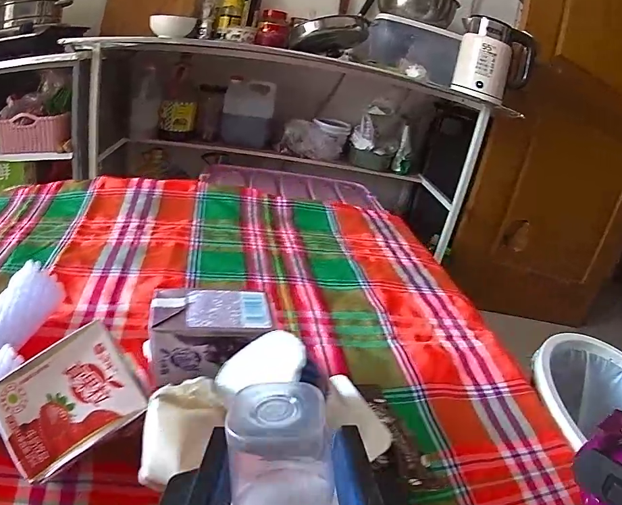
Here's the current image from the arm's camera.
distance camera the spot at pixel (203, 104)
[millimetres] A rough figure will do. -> About 1234 millimetres from the camera.
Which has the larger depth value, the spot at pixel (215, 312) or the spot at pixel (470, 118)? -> My answer is the spot at pixel (470, 118).
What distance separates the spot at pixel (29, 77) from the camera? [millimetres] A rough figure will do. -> Approximately 909 millimetres.
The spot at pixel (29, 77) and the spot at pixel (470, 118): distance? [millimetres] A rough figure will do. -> It's about 1391 millimetres.
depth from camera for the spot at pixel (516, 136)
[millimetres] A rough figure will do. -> The camera is 1183 millimetres from the spot at pixel (516, 136).
